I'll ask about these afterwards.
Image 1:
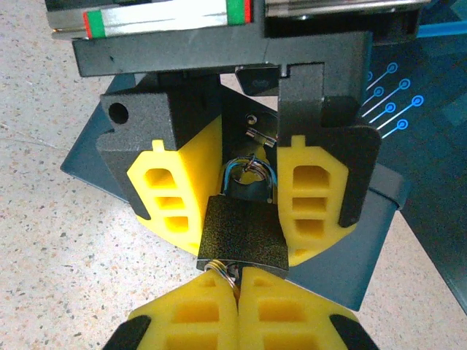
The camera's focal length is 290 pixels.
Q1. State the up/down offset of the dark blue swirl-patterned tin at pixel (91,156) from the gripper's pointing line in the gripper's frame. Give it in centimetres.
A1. 2.0cm up.

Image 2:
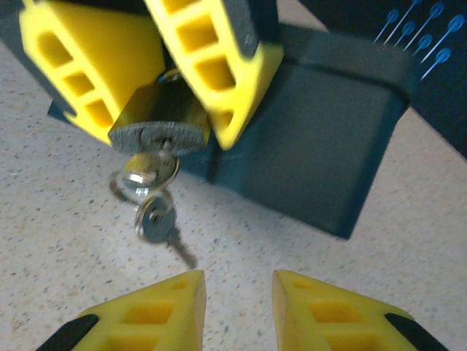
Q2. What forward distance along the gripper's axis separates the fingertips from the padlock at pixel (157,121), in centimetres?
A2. 1.7cm.

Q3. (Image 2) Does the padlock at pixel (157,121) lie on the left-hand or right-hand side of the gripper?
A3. Left.

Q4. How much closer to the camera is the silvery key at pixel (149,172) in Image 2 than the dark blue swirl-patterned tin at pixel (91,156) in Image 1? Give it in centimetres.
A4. 5.4cm.

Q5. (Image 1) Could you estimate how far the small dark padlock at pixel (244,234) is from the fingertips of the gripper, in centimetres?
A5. 1.7cm.

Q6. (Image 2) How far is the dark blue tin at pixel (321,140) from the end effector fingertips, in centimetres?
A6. 6.2cm.

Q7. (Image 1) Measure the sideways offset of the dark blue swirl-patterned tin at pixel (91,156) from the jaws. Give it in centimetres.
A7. 7.2cm to the left.

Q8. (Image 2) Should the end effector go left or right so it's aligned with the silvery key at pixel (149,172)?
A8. Left.

